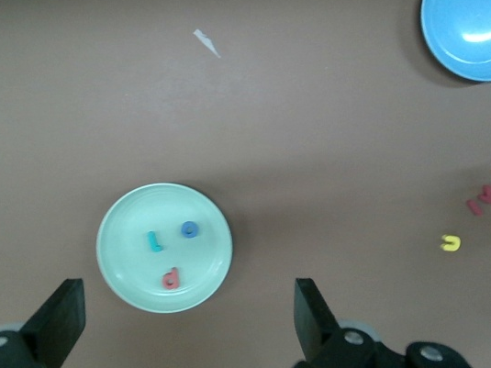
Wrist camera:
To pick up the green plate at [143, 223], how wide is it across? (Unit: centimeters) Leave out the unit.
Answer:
19.9
